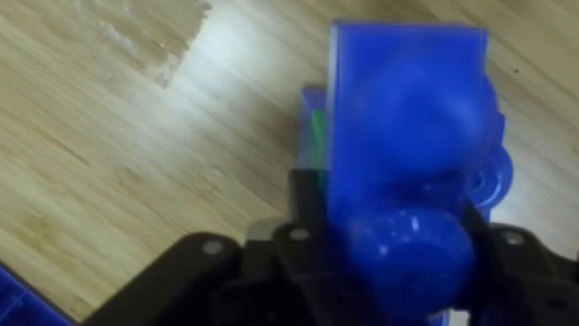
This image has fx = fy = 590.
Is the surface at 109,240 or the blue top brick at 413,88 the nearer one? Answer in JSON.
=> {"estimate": "blue top brick at 413,88"}
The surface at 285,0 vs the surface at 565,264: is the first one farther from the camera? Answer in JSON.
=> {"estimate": true}
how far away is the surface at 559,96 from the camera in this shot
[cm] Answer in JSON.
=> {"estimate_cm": 22.6}
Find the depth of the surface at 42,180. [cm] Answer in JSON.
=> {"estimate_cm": 24.3}
